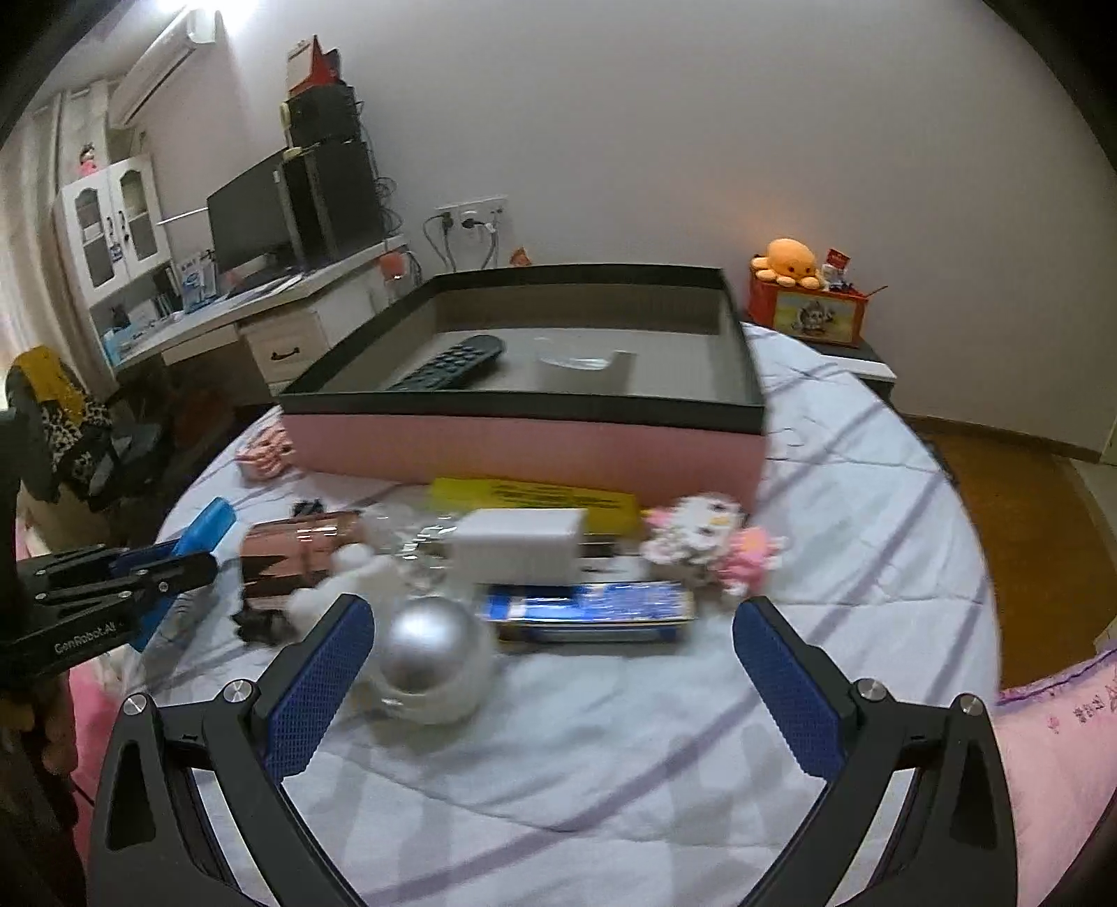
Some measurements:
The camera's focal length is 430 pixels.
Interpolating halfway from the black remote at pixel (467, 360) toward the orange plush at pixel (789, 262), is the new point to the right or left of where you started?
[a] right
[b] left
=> [a]
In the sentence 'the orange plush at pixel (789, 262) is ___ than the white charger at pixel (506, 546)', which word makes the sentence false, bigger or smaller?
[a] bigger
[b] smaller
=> [b]
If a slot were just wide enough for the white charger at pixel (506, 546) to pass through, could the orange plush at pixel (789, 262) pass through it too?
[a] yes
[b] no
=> [b]
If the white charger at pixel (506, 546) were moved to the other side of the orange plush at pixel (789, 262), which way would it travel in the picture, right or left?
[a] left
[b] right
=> [b]
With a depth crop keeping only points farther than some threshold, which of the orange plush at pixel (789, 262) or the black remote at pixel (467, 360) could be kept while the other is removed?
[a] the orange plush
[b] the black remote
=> [a]
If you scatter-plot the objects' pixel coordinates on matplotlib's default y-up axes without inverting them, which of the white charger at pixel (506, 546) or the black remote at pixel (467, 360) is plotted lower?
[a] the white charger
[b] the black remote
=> [b]
